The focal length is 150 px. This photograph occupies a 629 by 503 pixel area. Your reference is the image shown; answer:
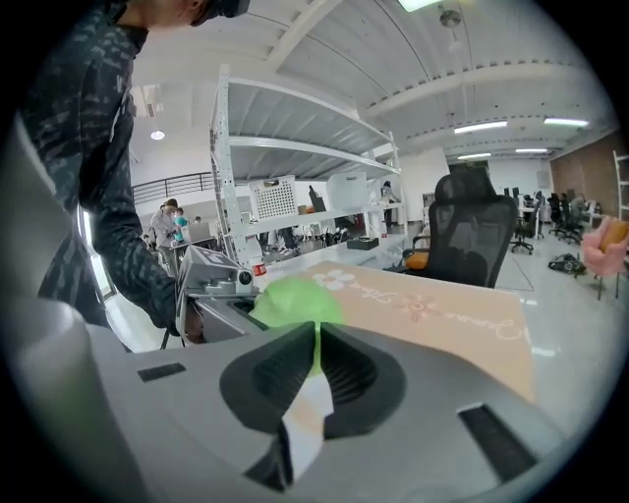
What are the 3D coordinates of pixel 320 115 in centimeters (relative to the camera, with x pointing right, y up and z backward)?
(4.1, 110.9, -97.6)

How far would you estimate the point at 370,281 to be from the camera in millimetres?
494

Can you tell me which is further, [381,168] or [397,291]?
[381,168]

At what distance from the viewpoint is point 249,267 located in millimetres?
632

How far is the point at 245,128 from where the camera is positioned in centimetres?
95.1

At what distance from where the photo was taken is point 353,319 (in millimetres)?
327

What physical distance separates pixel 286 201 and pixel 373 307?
0.637m

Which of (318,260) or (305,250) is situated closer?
(318,260)

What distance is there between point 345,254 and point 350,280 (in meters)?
0.785

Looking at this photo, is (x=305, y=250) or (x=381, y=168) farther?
(x=305, y=250)

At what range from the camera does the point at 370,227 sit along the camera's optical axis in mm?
2268

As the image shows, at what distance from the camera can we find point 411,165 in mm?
4347

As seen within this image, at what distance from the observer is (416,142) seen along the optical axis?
3.144 meters

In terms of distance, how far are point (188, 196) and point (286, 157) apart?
659.1 cm

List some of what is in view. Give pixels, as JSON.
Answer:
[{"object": "black office chair", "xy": [471, 232]}]

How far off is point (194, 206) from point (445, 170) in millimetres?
9320

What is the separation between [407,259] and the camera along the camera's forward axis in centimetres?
119.9

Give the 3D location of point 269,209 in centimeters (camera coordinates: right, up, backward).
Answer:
(-24.0, 20.9, -74.0)
